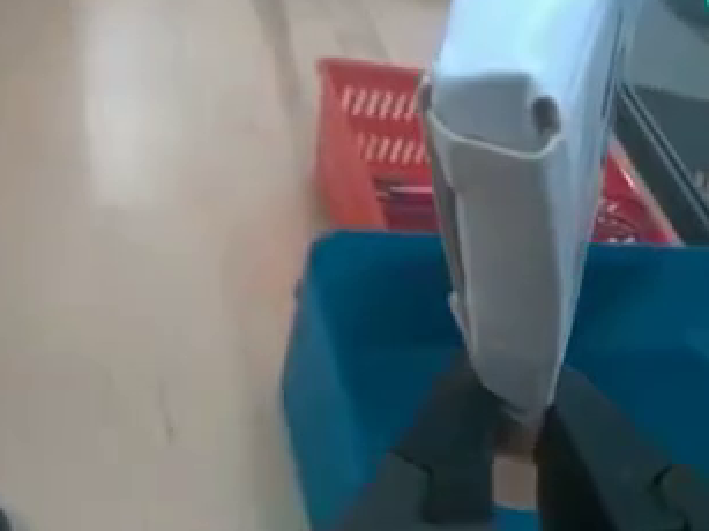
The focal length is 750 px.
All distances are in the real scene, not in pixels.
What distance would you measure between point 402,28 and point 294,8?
7.4 centimetres

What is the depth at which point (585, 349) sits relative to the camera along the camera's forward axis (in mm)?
353

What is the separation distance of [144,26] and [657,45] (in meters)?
2.964

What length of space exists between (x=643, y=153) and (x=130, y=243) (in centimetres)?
32.7

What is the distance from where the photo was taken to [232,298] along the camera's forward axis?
0.310m

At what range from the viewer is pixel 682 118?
2.532 metres

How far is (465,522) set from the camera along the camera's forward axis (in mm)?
62

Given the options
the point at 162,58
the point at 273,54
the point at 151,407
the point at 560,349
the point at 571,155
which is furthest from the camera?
the point at 273,54

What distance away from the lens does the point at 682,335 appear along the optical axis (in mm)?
369

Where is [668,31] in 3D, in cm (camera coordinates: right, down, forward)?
(133.7, -100.1, 306.4)

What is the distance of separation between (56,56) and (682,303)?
0.319m

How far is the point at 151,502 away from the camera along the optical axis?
24.6cm

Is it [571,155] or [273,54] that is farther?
[273,54]

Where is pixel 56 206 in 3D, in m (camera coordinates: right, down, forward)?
(-0.116, -0.023, 0.312)

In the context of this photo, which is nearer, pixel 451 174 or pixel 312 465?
pixel 451 174

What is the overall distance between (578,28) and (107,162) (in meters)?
0.304

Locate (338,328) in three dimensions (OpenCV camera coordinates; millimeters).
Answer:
(-5, 24, 291)

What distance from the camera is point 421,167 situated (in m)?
0.389

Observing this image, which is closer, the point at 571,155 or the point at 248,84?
the point at 571,155

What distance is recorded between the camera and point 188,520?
246 mm

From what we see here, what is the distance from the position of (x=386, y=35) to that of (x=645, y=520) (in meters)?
0.453

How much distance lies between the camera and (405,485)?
69mm

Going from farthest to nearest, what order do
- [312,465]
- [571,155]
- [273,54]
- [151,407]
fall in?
1. [273,54]
2. [151,407]
3. [312,465]
4. [571,155]
